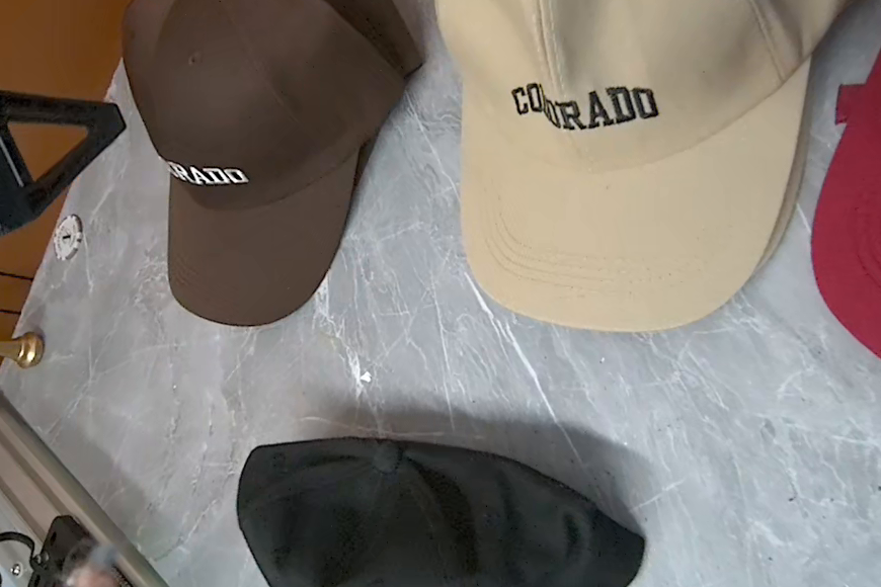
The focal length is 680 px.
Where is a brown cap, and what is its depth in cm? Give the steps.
Pixel: (266, 37)
Edges: (124, 52), (359, 155)
Size in the image = sqrt((359 - 124)^2 + (155 - 52)^2) = 257 px
Real size: about 15.0 cm
Depth = focal length * real size / size in the image = 680 * 15.0 / 257 = 39.7 cm
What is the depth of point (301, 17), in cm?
37.8
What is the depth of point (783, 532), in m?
0.305
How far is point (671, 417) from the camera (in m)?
0.338
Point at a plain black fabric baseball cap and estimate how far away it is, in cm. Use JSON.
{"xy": [435, 561], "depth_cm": 30.7}
